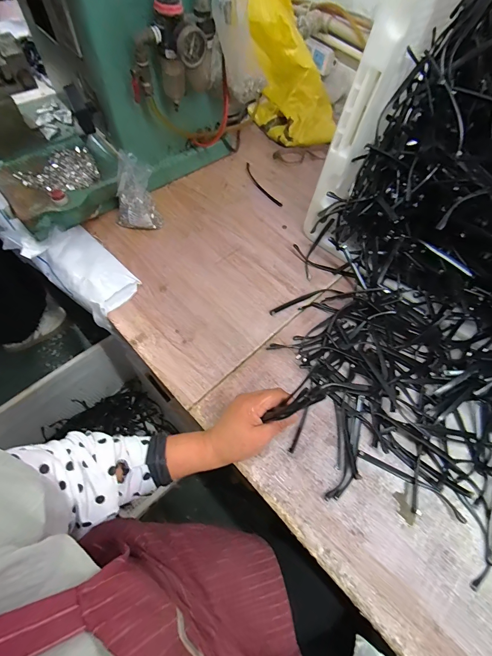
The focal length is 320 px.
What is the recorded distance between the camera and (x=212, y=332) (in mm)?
489

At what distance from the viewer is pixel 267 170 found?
2.236 feet

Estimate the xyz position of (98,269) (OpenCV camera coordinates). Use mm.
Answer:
(-238, -94, 517)

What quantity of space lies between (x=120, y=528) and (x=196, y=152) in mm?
656

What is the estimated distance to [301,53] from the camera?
2.137 feet

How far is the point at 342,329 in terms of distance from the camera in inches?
19.86

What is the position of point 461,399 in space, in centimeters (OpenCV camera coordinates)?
(29.2, 9.7, 43.3)

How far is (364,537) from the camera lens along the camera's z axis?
0.380 metres

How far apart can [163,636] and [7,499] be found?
15.2 centimetres

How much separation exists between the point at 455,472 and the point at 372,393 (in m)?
0.134

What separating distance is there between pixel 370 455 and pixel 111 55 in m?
0.648

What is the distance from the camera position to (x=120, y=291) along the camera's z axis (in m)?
0.498

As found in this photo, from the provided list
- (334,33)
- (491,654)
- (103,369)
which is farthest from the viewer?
(103,369)

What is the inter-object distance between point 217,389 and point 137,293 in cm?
20.5

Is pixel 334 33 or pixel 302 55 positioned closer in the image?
pixel 302 55

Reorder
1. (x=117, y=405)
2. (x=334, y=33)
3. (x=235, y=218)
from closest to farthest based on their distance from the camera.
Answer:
(x=235, y=218) → (x=334, y=33) → (x=117, y=405)

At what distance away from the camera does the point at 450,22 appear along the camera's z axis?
0.374 m

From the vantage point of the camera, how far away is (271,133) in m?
0.720

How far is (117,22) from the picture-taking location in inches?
16.61

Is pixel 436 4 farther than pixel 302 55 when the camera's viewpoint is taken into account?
No

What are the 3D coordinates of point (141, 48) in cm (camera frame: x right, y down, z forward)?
(-13.8, -37.0, 42.2)

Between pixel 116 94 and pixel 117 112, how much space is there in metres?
0.024

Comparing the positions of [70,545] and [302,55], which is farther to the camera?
[302,55]
